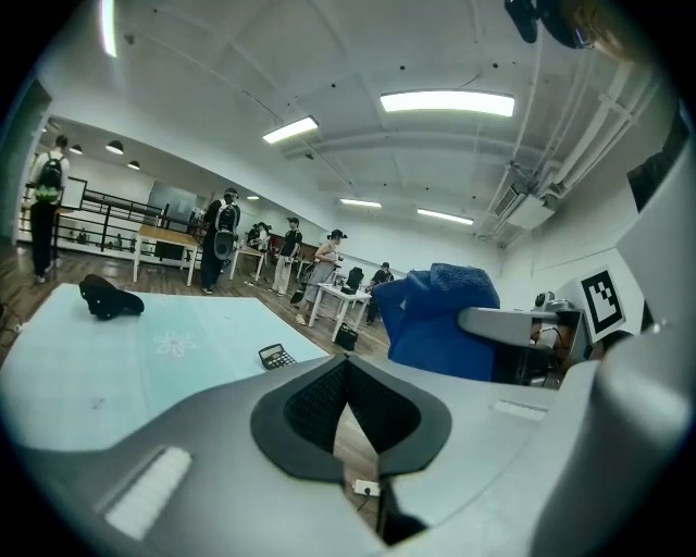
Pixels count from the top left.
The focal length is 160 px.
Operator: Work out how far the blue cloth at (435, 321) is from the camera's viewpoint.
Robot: 151 millimetres
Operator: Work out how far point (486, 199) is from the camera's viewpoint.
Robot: 2677 millimetres
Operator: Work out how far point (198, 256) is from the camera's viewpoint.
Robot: 3199 millimetres
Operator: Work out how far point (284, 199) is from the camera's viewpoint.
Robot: 4276 millimetres
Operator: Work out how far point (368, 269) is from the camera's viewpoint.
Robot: 5313 millimetres
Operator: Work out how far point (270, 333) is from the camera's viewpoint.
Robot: 755 millimetres
